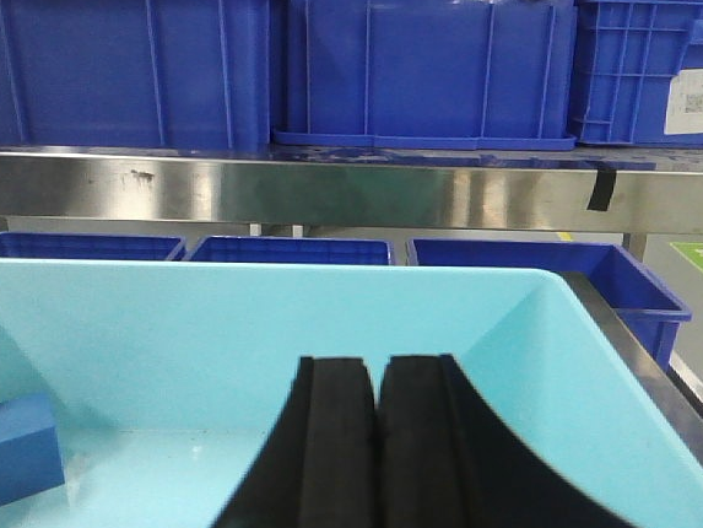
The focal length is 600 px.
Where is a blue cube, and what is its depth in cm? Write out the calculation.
Pixel: (19, 450)
Edge pixels: (5, 403), (25, 497)
Size in pixels = sqrt((25 - 5)^2 + (497 - 403)^2) = 96 px
Actual size: about 4.7 cm
Distance from the camera = focal length * actual size / size in pixels = 600 * 4.7 / 96 = 29.4 cm
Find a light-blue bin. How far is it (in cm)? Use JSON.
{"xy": [571, 364], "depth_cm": 28.3}
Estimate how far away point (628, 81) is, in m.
0.707
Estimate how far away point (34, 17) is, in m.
0.556
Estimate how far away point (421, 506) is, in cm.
7.3
